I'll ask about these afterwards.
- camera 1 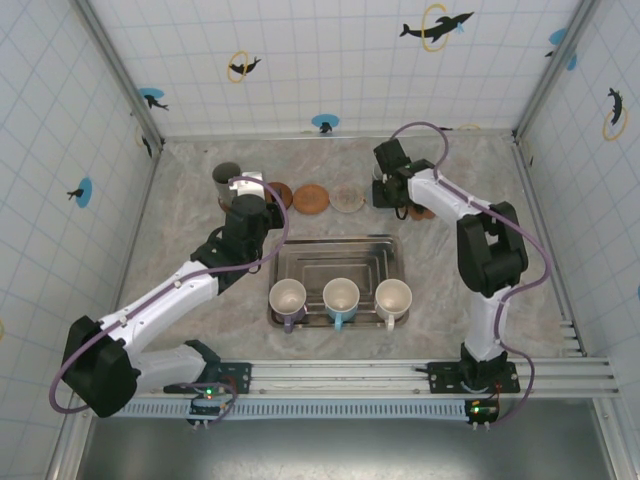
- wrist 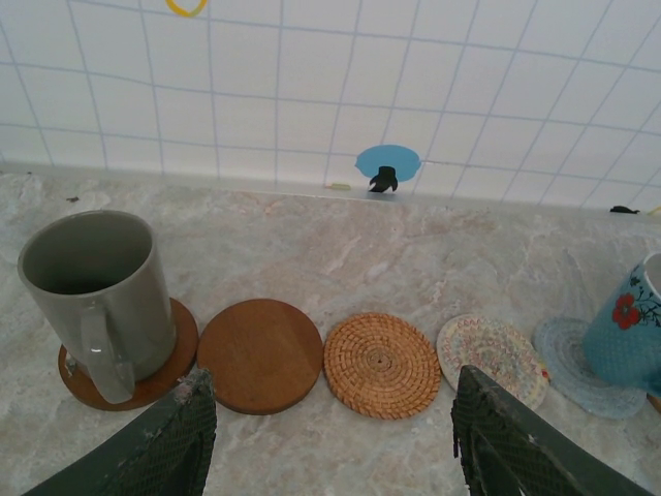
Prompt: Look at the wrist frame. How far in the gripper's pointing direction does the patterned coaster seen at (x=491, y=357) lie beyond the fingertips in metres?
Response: The patterned coaster seen at (x=491, y=357) is 0.224 m ahead.

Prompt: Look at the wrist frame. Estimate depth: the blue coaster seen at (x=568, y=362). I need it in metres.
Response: Around 0.389 m.

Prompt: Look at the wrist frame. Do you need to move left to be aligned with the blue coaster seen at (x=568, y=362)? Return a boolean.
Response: False

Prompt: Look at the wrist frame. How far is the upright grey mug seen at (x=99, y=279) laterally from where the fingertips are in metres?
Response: My estimate is 0.183 m to the left.

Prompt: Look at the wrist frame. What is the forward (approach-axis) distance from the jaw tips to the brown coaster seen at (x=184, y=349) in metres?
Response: The brown coaster seen at (x=184, y=349) is 0.196 m ahead.

